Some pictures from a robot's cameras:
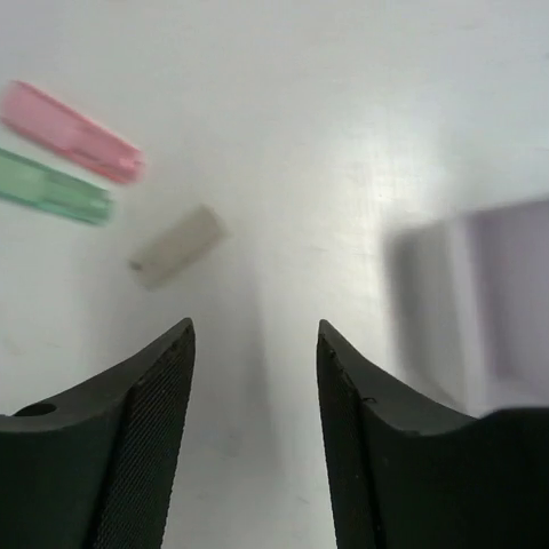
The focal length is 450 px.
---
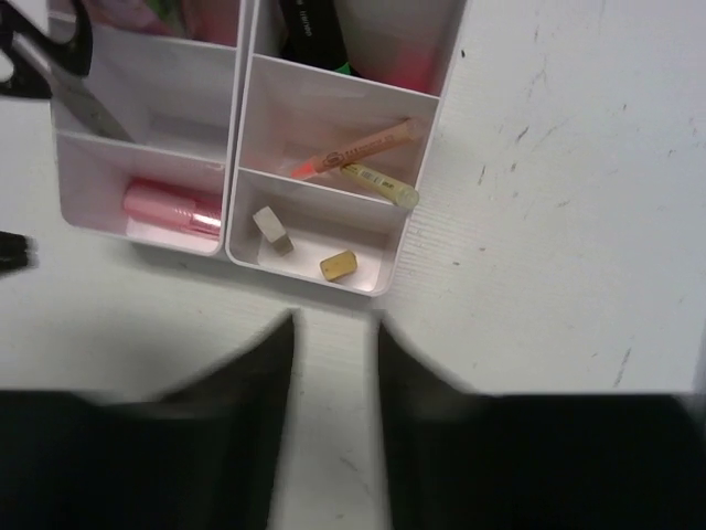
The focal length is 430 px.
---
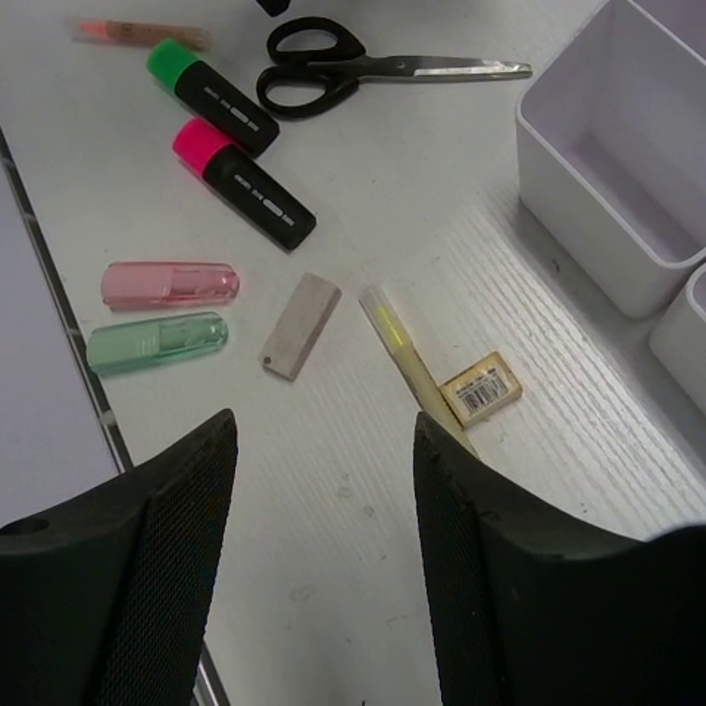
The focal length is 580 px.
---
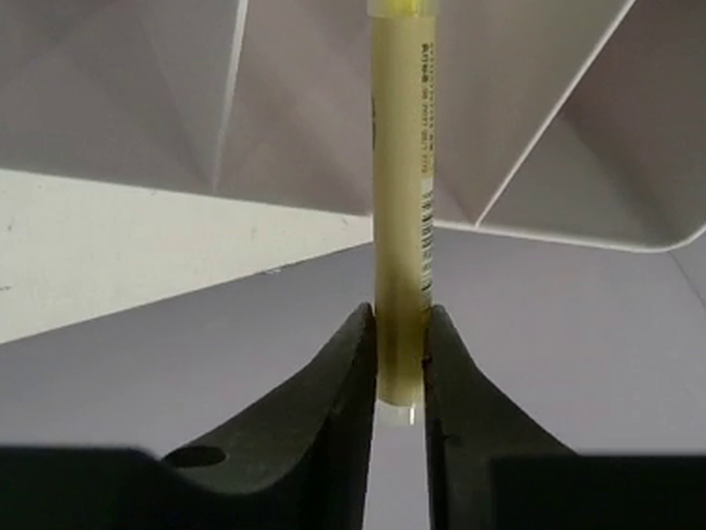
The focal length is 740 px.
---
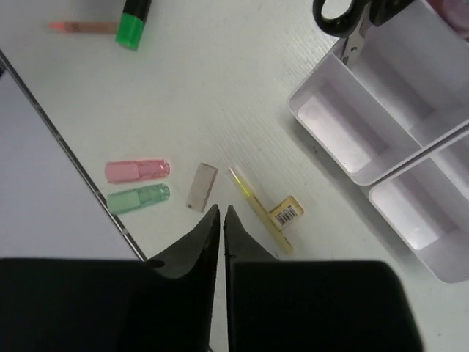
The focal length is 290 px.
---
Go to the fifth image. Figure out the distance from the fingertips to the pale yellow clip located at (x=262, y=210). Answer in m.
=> 0.172m from the fingertips.
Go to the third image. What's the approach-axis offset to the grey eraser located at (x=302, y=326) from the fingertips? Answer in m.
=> About 0.121m along the axis.
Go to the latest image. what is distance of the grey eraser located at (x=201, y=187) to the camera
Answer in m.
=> Roughly 0.328m.
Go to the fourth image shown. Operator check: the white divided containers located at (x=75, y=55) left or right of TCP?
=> Left, no doubt.
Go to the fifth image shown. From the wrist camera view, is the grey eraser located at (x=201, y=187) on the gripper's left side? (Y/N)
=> Y
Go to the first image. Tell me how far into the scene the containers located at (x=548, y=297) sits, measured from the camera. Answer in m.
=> I'd estimate 0.242m.
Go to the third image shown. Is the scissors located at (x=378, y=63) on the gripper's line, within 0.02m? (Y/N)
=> N
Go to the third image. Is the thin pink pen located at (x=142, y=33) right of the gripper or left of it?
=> I'd say left.
